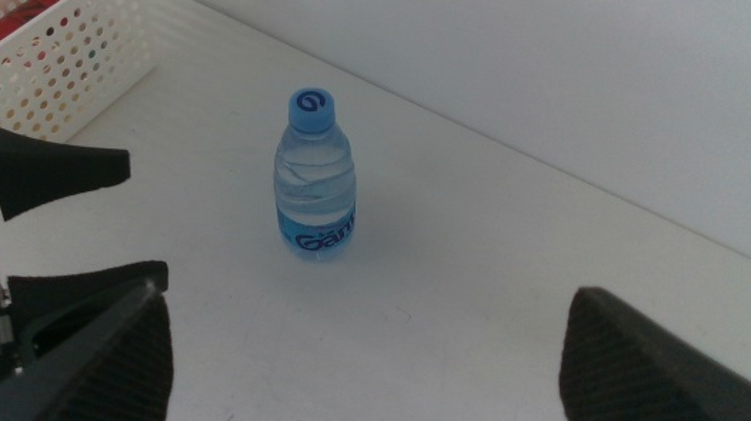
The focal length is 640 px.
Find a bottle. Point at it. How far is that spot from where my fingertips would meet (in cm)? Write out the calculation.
Where the fingertips would meet: pixel (363, 341), depth ≈ 11.9 cm
Bottle: pixel (314, 166), depth ≈ 45.9 cm
Forward = object depth - fingertip depth = 45.9 - 11.9 = 34.0 cm
Right of the fingertips ≈ -1.3 cm
Down from the fingertips ≈ -3.3 cm
Distance = sqrt(forward^2 + right^2 + down^2) = sqrt(34.0^2 + (-1.3)^2 + (-3.3)^2) = 34.2 cm
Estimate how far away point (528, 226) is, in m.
0.57
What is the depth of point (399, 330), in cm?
50.9
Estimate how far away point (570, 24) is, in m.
0.51
